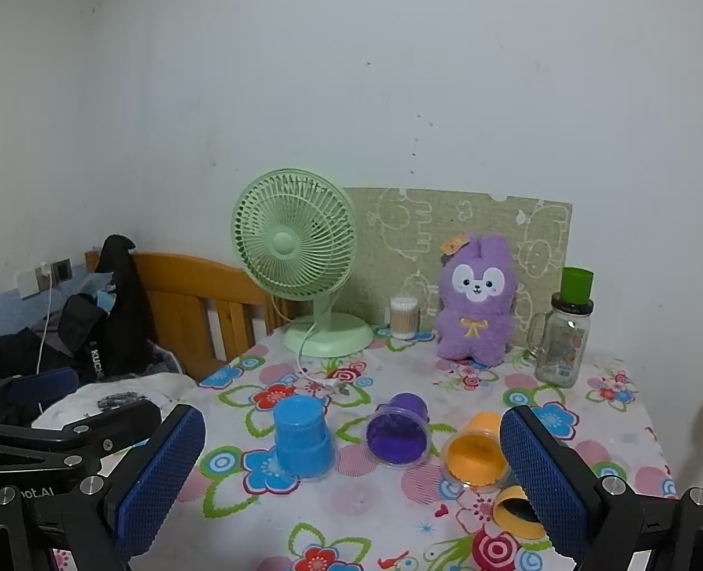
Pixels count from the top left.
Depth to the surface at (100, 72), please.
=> 36.0 inches.
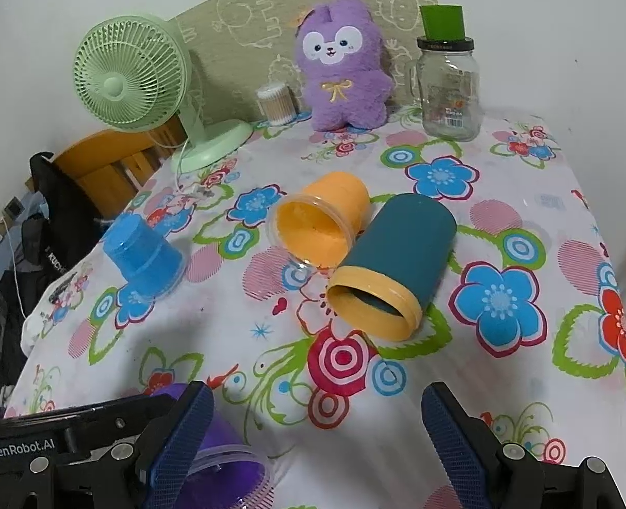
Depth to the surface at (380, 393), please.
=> 7.5 inches.
